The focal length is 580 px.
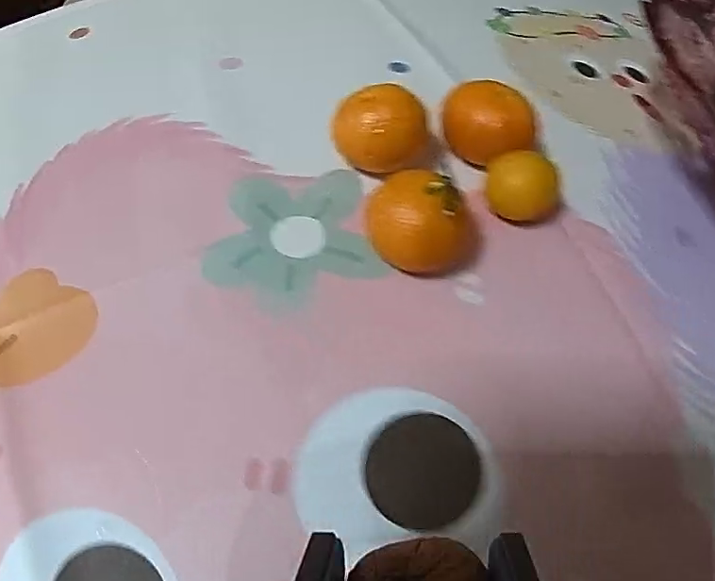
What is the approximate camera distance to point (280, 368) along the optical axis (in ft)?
0.650

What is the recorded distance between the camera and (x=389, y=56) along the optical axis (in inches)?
12.35

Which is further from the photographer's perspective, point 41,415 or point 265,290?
point 265,290

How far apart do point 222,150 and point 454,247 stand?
4.61 inches

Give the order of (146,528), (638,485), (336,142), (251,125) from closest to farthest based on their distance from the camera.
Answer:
(146,528) → (638,485) → (336,142) → (251,125)

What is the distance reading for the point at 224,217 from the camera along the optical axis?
9.20 inches

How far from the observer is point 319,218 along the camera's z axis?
0.781 feet

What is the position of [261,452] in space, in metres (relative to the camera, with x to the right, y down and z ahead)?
(-0.031, 0.051, 0.181)

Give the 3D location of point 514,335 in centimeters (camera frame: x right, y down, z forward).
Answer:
(6.0, 1.6, 21.7)

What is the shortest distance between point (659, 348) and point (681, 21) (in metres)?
0.235

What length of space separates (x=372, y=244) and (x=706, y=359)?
0.506 feet

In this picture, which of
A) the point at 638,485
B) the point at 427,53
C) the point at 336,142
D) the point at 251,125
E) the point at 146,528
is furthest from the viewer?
the point at 427,53

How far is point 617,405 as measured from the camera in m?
0.205

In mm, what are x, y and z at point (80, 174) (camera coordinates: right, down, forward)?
(-126, -58, 242)

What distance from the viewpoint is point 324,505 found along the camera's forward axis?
0.568 ft

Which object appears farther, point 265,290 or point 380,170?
point 380,170

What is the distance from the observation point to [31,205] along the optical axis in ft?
0.756

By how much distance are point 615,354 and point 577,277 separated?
0.124 feet

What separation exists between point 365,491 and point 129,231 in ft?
0.460

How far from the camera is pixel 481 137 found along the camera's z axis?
0.246 m

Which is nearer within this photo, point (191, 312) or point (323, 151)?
point (191, 312)

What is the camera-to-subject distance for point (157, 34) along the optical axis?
0.311 m

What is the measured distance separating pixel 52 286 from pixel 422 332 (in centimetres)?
14.6
